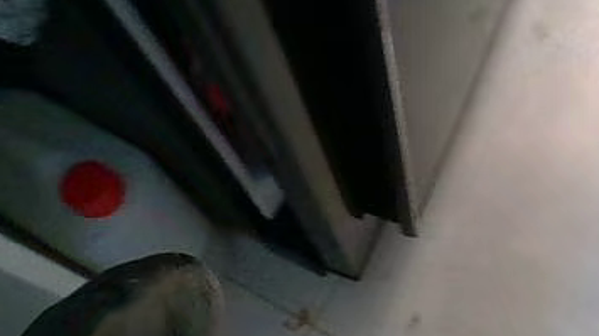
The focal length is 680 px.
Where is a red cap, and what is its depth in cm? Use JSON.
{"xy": [78, 195], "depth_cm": 49.7}
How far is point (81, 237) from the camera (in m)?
0.50
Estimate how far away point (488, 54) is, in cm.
75.2
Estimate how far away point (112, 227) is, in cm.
51.0
